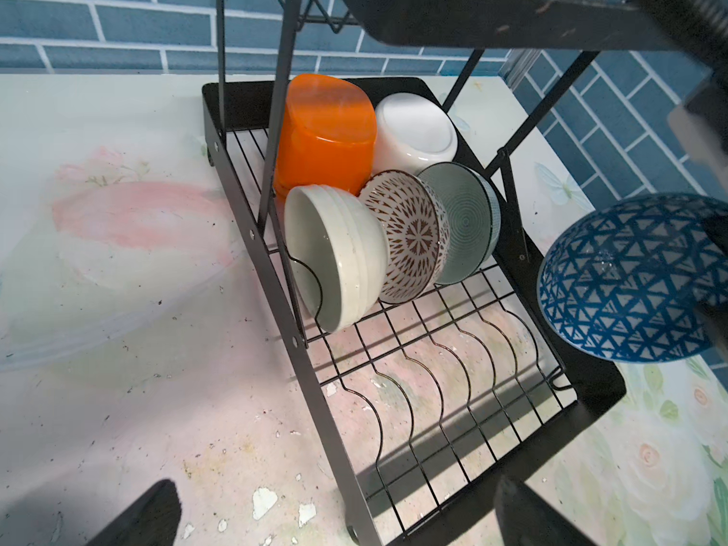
shallower of the spot at pixel (576, 540) and the spot at pixel (217, 525) = the spot at pixel (576, 540)
the spot at pixel (217, 525)–the spot at pixel (563, 132) distance = 76 cm
sensor-to-spot at pixel (16, 98) distance = 31 cm
the spot at pixel (579, 452) vs the spot at pixel (161, 442) nearer = the spot at pixel (161, 442)
sensor-to-spot at pixel (563, 132) distance = 65 cm
est. distance the spot at pixel (16, 98) to the spot at pixel (576, 540) = 51 cm
viewer distance to the spot at pixel (641, 347) = 25 cm
